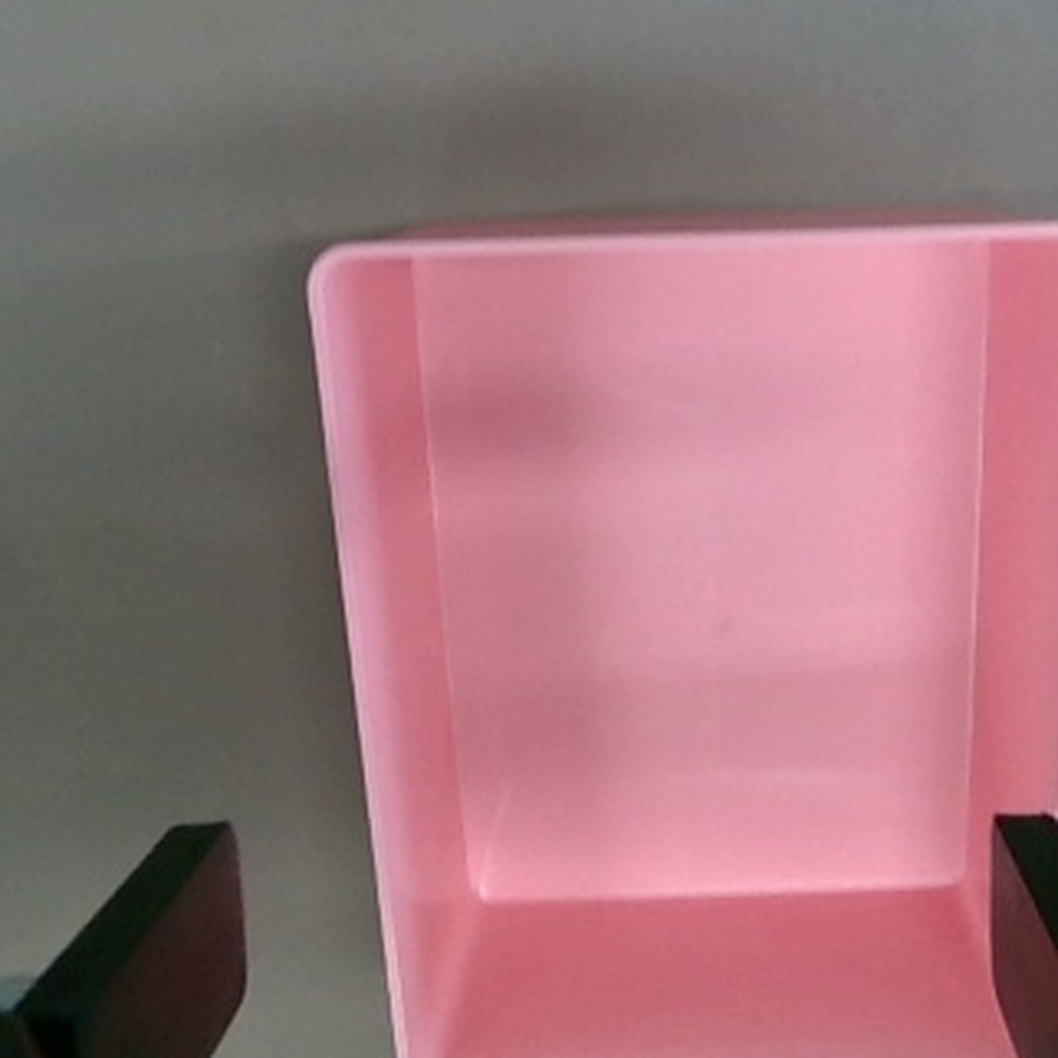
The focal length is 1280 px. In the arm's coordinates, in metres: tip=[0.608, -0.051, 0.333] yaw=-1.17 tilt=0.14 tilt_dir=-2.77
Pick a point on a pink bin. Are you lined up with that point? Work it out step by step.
Pink bin: pixel (711, 510)
Spot straight below the gripper: (666, 308)
Gap right in the image ≈ 0.016 m
Gap up in the image ≈ -0.084 m
Image right, in the arm's axes = (cos(yaw), sin(yaw)) = (cos(-1.17), sin(-1.17)) = (0.390, -0.921)
Image up, in the arm's axes = (-sin(yaw), cos(yaw)) = (0.921, 0.390)
Move = gap right · image right + gap up · image up = 0.016 · (0.390, -0.921) + (-0.084) · (0.921, 0.390) = (-0.071, -0.047) m
New position = tip + move = (0.608, -0.051) + (-0.071, -0.047) = (0.537, -0.098) m
Length of the move = √((-0.071)² + (-0.047)²) = 0.085 m
Lined up (within 0.02 m)? 0.085 ≥ 0.02, so no
